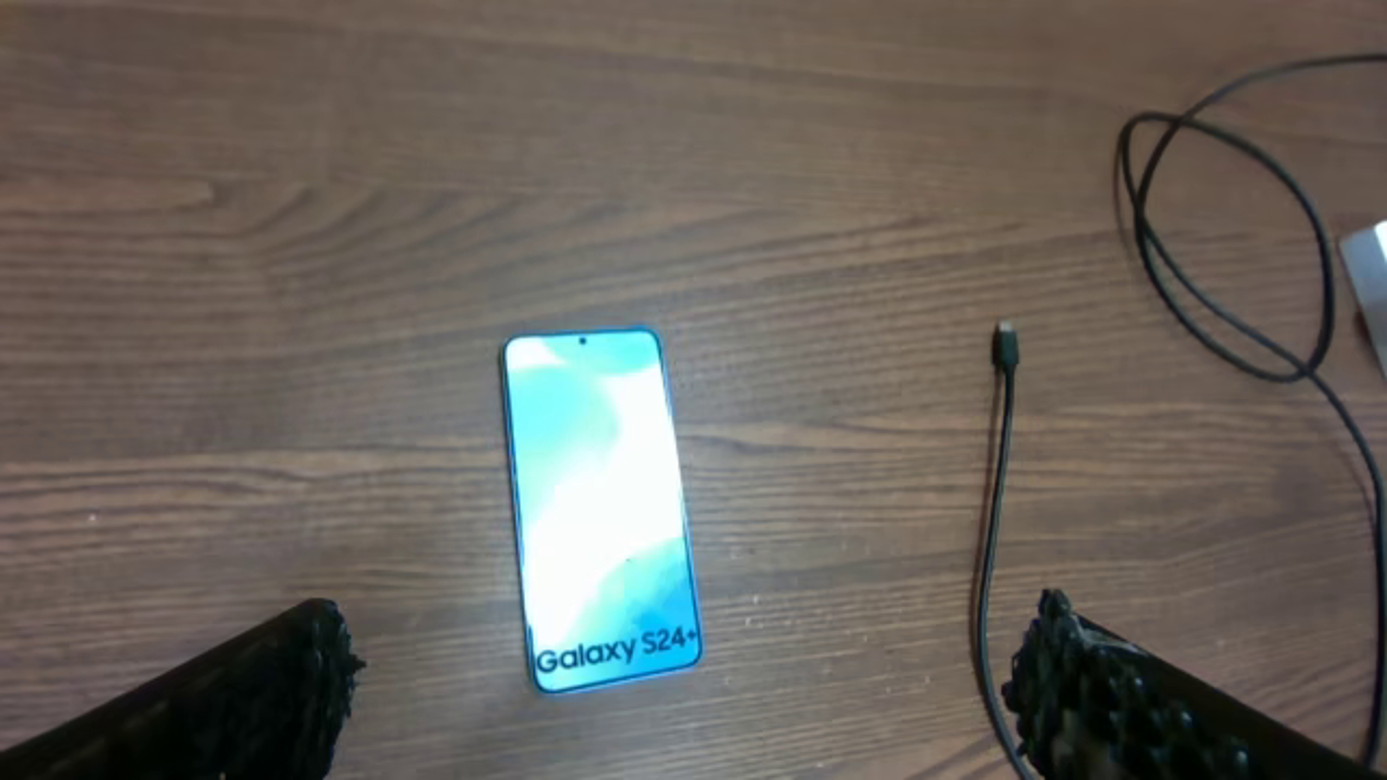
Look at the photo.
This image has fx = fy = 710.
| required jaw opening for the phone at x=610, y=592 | 7.5cm. |
